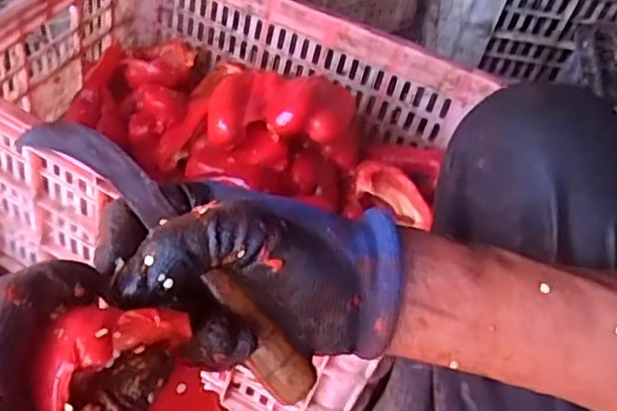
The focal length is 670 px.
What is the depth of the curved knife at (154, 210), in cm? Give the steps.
Edges: (42, 124), (313, 389)
Actual size parallel to the image plane ≈ 18.0 cm
Apparent size = √((313 - 42)² + (389 - 124)²) = 379 px
Distance = focal length · actual size / apparent size = 670 · 18.0 / 379 = 31.8 cm
